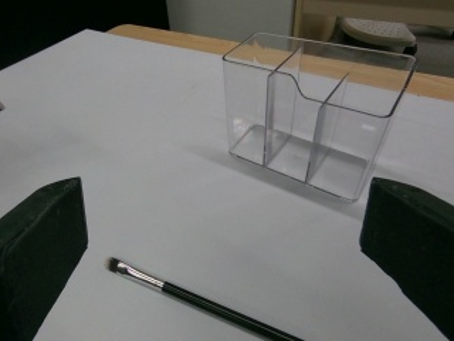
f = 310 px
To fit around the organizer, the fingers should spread 12.7 cm.
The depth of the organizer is 21.8 cm.
